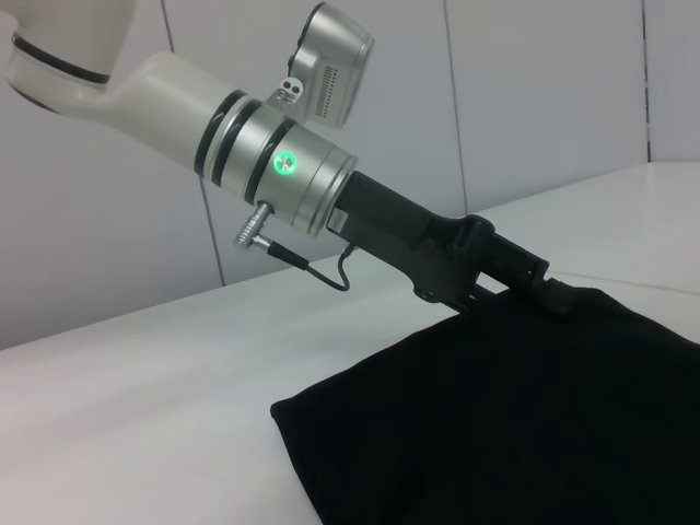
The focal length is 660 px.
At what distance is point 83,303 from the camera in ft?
2.48

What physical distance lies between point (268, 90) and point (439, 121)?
0.834 ft

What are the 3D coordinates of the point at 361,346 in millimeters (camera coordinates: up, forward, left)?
(-63, 511, -4)

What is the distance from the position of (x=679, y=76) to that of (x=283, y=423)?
0.94 m

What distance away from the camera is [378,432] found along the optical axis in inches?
14.35

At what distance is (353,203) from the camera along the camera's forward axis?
1.358 feet

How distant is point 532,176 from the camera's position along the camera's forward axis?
1.03m

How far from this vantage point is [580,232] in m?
0.76

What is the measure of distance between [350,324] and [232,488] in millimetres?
243

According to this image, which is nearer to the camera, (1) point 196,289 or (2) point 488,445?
(2) point 488,445

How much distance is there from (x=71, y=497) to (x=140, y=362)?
0.680ft

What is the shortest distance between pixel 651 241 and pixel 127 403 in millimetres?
520

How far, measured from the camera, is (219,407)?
44.0 centimetres

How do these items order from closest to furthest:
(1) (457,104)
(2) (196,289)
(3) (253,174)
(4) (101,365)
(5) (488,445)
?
(5) (488,445), (3) (253,174), (4) (101,365), (2) (196,289), (1) (457,104)

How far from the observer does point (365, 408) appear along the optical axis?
0.39 metres

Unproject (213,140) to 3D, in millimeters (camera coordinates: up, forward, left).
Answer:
(75, 400, 86)

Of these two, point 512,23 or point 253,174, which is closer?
point 253,174

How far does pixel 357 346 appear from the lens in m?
0.51

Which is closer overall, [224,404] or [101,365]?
[224,404]

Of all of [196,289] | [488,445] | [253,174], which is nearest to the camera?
[488,445]

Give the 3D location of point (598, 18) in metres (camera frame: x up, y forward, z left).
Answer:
(0.381, 1.032, -0.373)

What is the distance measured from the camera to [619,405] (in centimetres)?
34.3

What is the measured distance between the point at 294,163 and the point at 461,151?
0.60 meters
